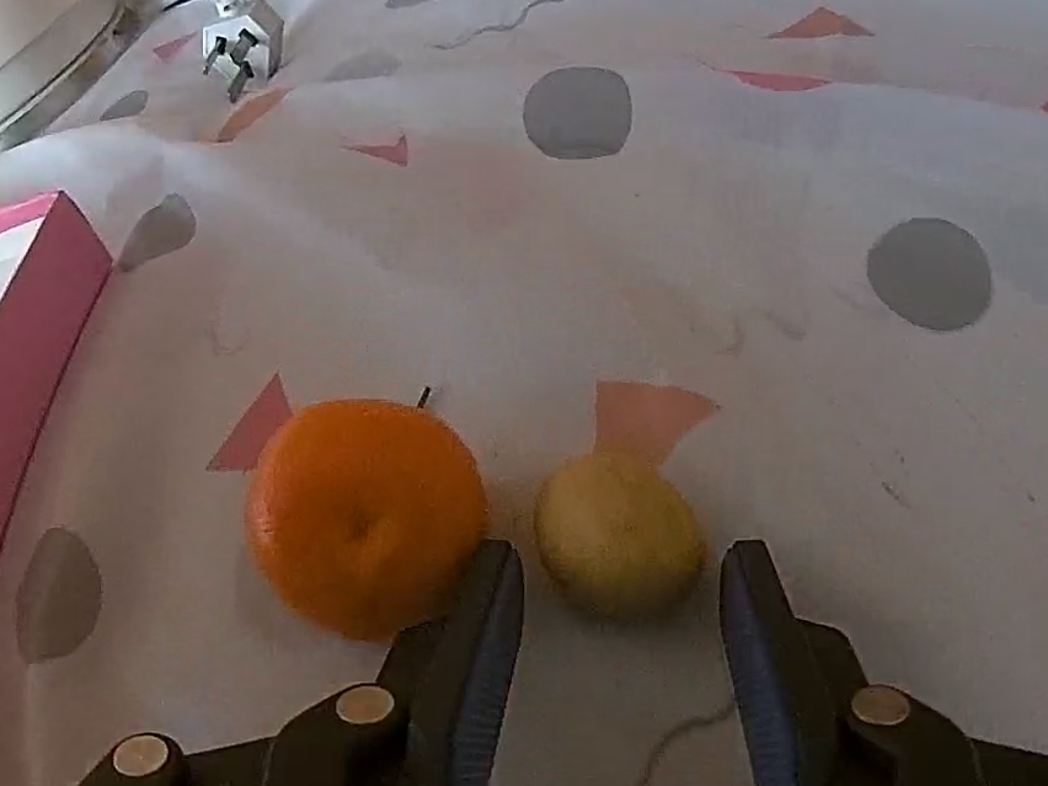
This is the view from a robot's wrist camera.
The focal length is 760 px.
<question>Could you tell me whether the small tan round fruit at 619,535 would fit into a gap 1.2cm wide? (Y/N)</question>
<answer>N</answer>
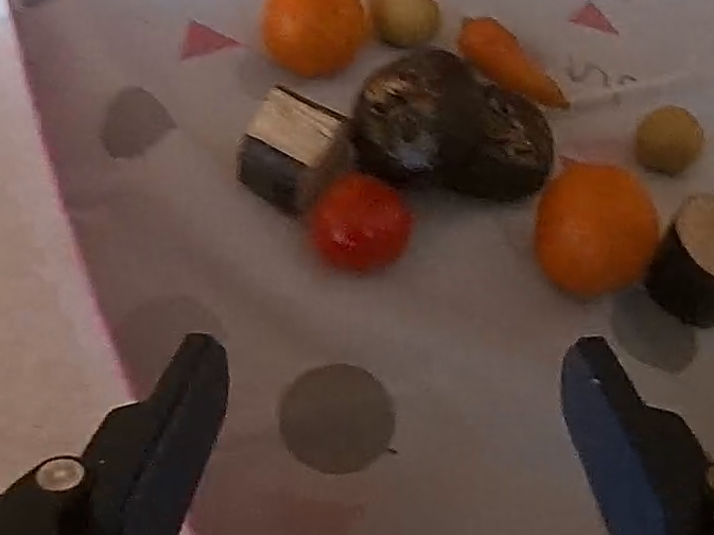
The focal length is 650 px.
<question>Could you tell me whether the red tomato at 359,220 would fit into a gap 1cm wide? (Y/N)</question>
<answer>N</answer>
